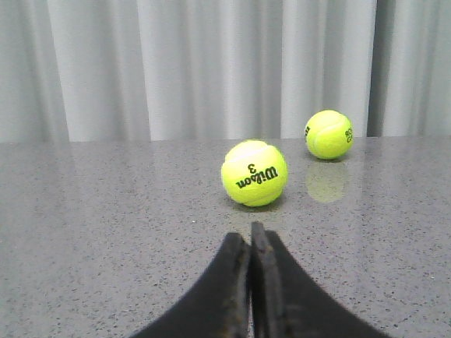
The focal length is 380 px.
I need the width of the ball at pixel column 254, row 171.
6.4 cm
